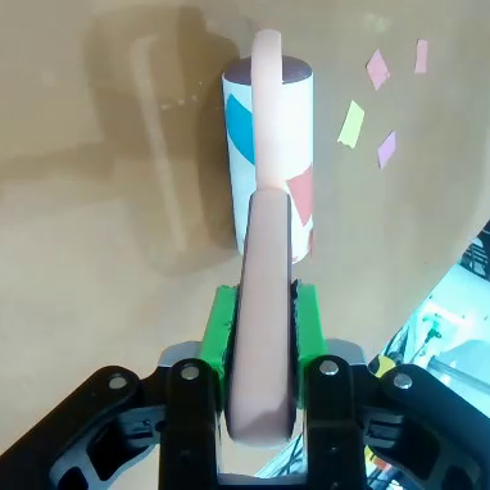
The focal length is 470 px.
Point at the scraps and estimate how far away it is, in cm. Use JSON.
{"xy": [350, 122], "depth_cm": 32.0}
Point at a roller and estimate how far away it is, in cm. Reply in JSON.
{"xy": [267, 149], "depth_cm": 18.0}
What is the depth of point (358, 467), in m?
0.079
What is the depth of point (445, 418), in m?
0.091
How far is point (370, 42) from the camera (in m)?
0.310
